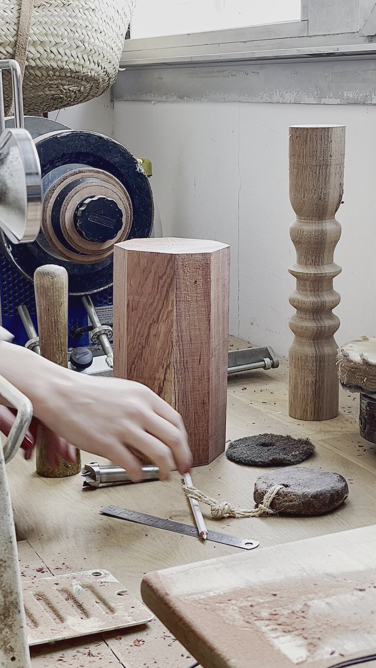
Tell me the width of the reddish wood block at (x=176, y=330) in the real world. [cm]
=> Just about 13.6 centimeters.
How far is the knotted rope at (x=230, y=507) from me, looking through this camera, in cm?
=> The camera is 122.5 centimeters from the knotted rope at (x=230, y=507).
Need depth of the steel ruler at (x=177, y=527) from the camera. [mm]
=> Depth: 1199 millimeters.
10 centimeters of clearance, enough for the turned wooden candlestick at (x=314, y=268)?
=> yep
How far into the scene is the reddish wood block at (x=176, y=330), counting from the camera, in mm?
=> I'd say 1312 millimeters.
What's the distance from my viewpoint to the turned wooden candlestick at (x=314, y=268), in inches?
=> That's 57.7 inches.
